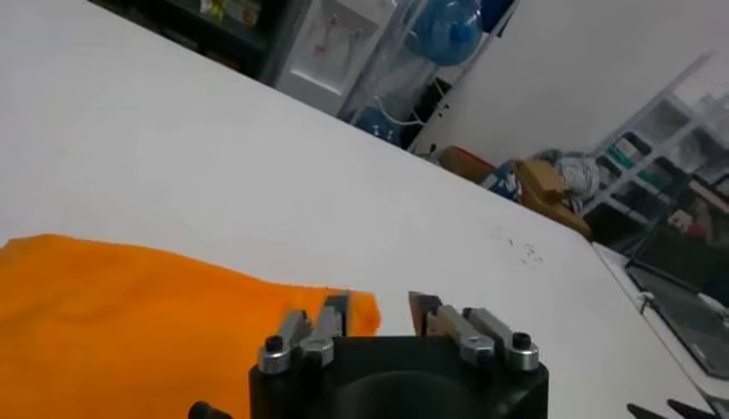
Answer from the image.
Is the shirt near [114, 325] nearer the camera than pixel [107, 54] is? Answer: yep
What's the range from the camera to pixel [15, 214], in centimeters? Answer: That's 25 centimeters.
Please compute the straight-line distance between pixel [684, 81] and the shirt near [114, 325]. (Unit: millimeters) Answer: Approximately 2853 millimeters.
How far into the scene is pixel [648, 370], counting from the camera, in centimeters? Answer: Roughly 59 centimeters.
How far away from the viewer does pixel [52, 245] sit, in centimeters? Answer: It's 24 centimeters away.
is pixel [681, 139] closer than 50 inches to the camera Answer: nope
